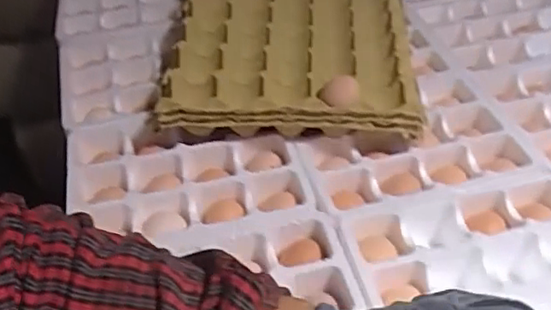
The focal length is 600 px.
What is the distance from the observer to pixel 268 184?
2.135 feet

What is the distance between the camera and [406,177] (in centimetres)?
65.1

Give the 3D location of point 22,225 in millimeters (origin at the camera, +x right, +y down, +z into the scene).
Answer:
(-159, 44, 385)

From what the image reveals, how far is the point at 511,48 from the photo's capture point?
881 mm

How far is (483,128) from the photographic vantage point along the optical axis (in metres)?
0.710

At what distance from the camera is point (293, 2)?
31.46 inches

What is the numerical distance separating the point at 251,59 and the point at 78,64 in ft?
0.930

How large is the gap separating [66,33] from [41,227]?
580mm

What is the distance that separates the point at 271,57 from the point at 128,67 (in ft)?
0.786

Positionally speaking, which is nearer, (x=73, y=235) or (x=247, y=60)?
(x=73, y=235)

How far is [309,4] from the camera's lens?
2.614 feet

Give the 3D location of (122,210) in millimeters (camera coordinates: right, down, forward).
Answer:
(-157, 57, 624)

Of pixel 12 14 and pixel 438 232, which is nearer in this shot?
pixel 438 232

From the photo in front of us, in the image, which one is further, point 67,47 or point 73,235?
point 67,47

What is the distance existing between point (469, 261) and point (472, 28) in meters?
0.528

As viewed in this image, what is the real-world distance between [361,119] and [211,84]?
0.567ft

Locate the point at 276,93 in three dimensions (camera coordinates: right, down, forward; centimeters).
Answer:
(0.1, -6.9, 67.4)

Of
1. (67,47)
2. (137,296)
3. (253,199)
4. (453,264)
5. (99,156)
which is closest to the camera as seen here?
(137,296)

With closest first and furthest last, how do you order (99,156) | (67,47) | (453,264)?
(453,264), (99,156), (67,47)

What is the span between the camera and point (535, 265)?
0.553 meters

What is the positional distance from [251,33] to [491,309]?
0.486 m

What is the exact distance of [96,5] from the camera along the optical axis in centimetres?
101.3

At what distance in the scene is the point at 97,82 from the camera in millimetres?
820
